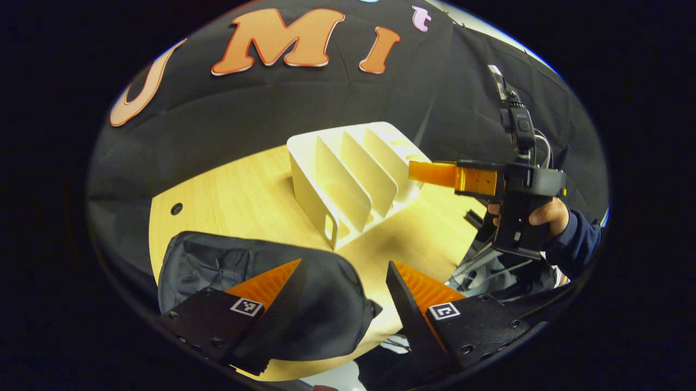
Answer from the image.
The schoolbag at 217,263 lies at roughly 24 cm from the camera.
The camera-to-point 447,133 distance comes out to 82 cm.
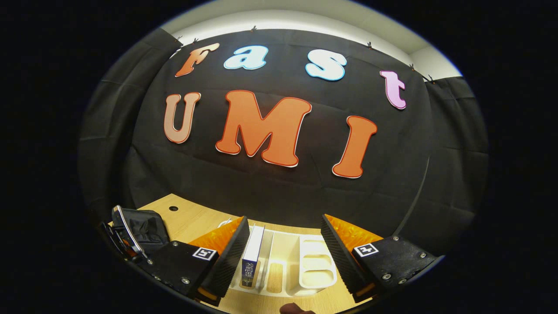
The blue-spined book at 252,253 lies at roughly 20 cm from the camera.
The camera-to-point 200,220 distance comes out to 55 cm.
